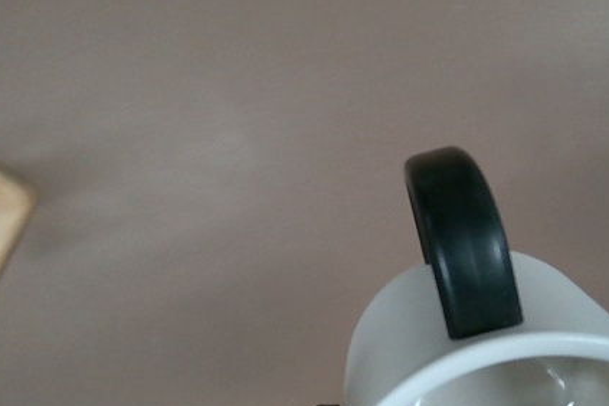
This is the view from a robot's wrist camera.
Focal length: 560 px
Looking at this picture, how long is the black handle?
=> I'd guess 4.0 cm.
I'm curious how wide the black handle is.
=> 1.7 cm
Can you tell how far the black handle is from the camera?
=> 11.1 cm or so.
